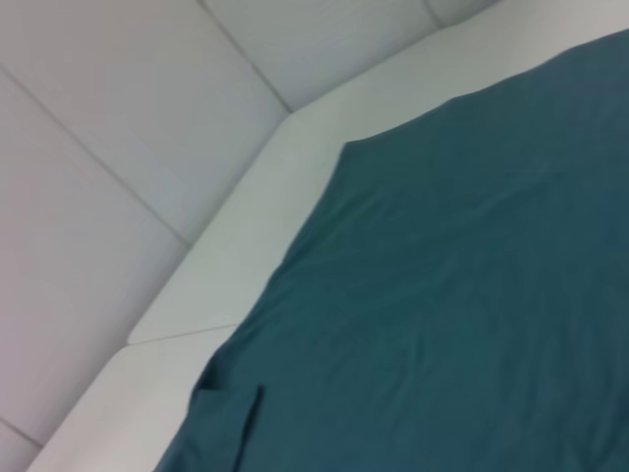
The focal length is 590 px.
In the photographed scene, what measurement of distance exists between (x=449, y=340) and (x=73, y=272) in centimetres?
68.1

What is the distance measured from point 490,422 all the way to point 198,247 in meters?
0.72

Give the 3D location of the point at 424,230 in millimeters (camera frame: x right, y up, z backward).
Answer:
(97, 7, -556)

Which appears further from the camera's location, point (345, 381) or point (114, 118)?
point (114, 118)

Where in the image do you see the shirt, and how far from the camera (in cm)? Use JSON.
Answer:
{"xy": [472, 276], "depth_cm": 46.3}

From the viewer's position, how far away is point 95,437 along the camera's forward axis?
0.72 meters

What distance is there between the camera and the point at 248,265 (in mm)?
796

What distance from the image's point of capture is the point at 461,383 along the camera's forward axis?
39.1 centimetres

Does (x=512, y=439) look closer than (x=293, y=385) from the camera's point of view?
Yes

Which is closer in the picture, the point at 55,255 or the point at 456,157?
the point at 456,157

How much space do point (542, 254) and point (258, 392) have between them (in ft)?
0.90

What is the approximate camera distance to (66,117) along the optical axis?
94.3 centimetres

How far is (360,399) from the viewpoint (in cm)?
44.5

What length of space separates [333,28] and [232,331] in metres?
0.61

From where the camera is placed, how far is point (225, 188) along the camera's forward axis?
44.18 inches

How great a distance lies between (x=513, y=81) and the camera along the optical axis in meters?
0.66

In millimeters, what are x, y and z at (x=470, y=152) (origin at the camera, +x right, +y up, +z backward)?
(152, 87, -606)

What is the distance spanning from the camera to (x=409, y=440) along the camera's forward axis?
385 millimetres
